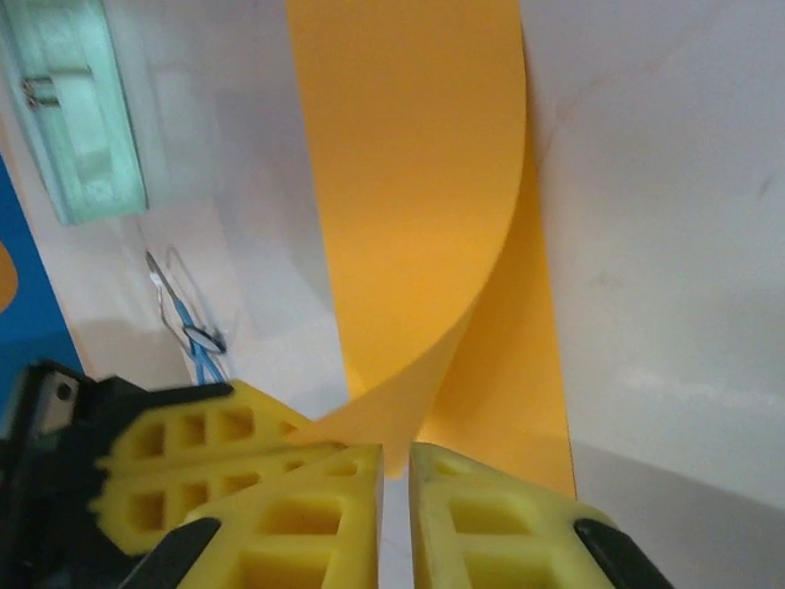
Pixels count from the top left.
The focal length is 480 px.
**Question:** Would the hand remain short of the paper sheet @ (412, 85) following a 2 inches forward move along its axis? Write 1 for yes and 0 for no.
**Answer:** 1

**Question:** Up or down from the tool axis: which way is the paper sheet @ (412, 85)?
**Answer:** up

